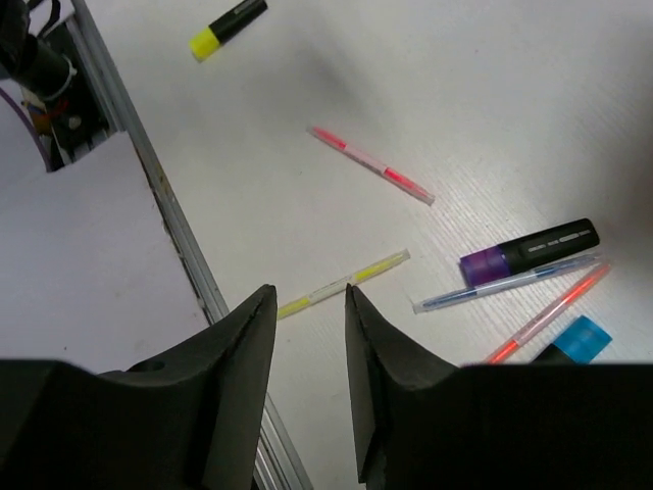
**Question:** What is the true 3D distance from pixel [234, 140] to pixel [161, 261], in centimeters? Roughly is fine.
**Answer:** 15cm

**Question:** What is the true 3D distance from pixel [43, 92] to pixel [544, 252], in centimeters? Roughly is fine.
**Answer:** 60cm

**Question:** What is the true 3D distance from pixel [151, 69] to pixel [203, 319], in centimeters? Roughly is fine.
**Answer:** 33cm

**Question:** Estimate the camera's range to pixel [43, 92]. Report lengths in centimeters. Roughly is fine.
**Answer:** 50cm

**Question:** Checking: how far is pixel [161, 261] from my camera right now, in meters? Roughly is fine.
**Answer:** 0.43m

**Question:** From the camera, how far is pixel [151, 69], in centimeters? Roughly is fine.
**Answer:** 51cm

